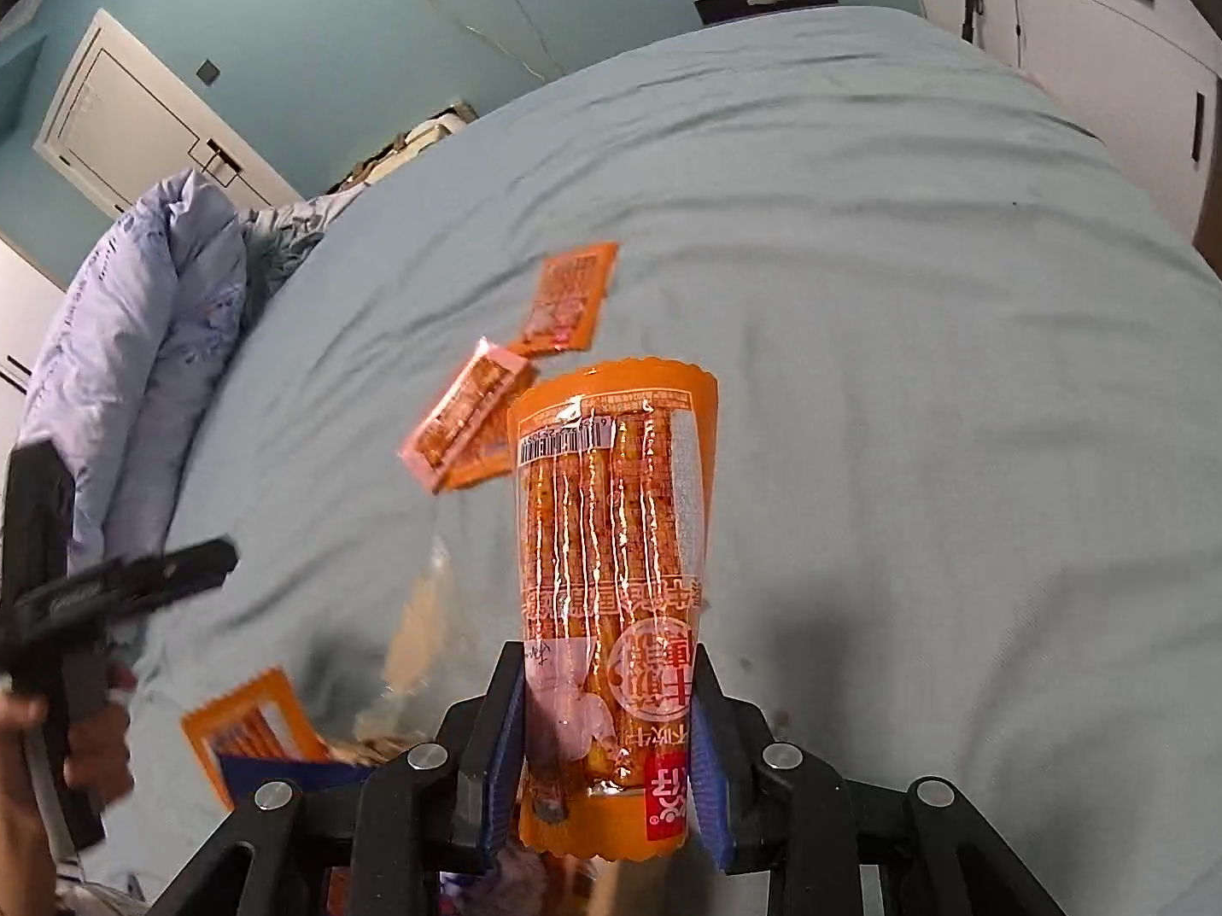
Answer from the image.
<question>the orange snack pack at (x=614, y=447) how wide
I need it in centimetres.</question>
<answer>about 3.6 centimetres</answer>
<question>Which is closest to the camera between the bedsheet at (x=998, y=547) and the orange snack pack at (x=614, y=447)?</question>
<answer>the orange snack pack</answer>
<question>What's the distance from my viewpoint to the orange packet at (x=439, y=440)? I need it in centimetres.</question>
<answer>about 35.2 centimetres</answer>
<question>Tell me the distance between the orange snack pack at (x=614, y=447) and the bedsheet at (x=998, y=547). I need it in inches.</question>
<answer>about 7.2 inches</answer>
